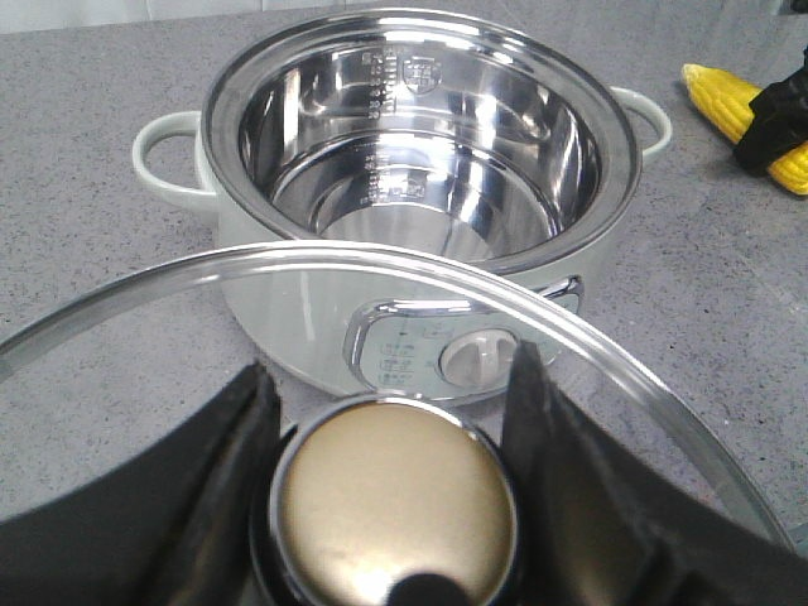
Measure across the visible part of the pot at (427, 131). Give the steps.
Real size: about 22.5 cm
Edges: (204, 105), (635, 185)
Size in pixels = sqrt((635 - 204)^2 + (185 - 105)^2) = 438 px
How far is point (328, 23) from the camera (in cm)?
39.7
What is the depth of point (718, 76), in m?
0.598
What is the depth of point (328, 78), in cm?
40.6
